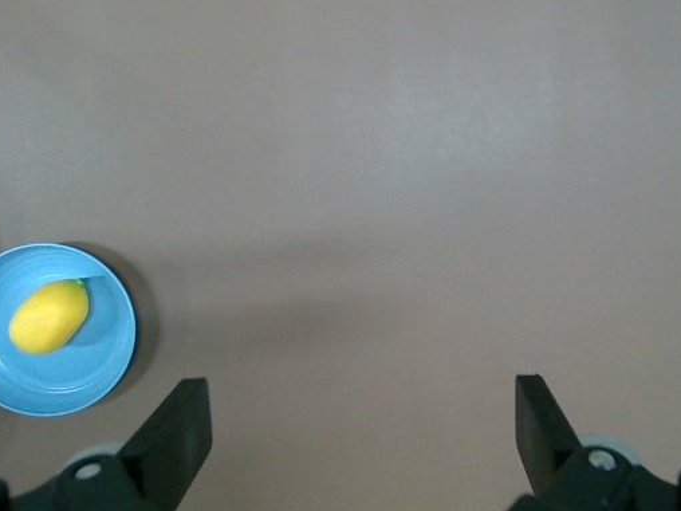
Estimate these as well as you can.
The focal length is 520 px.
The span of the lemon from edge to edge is 0.062 m.
